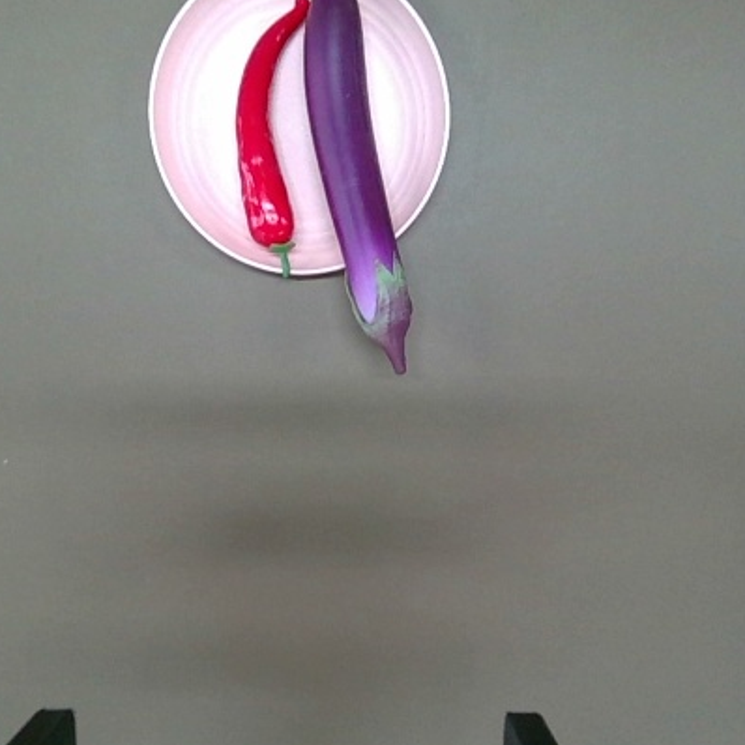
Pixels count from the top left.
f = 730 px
**Shift needed to aim at the red chili pepper seen at (264, 189), excluding any forward motion? Tell me briefly.**
Jog 0.040 m to the left and 0.207 m up.

**Across and up/down, how far is the eggplant seen at (335, 58) from where the TCP is pointing? Tell me briefly.**
Just 0.008 m to the right and 0.276 m up.

**Let me know the depth of the red chili pepper seen at (264, 189). Tell me briefly.**
Estimated at 0.481 m.

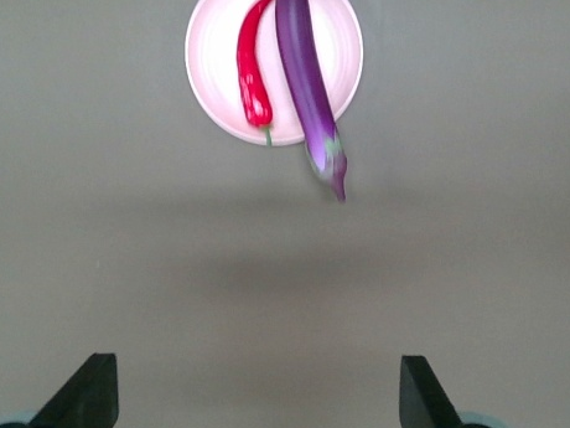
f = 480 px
**Shift needed to aim at the eggplant seen at (294, 21), excluding any forward motion? Tell me briefly.**
Jog 0.013 m to the right and 0.199 m up.

**Across and up/down, how far is the red chili pepper seen at (258, 112) from where the TCP is pointing? Tell me briefly.**
Just 0.027 m to the left and 0.108 m up.

**Let me know the depth of the eggplant seen at (294, 21). Tell me briefly.**
Estimated at 0.499 m.

